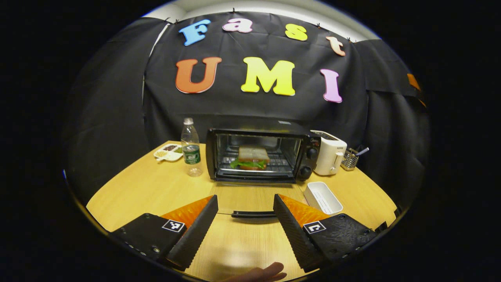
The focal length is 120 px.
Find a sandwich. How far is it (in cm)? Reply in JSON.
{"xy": [253, 159], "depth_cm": 37.8}
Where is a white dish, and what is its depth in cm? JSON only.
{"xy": [321, 198], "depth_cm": 28.9}
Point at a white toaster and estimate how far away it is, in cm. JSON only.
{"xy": [333, 145], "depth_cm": 36.6}
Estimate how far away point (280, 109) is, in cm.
71.1
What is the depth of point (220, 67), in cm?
62.6
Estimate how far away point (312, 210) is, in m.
0.093
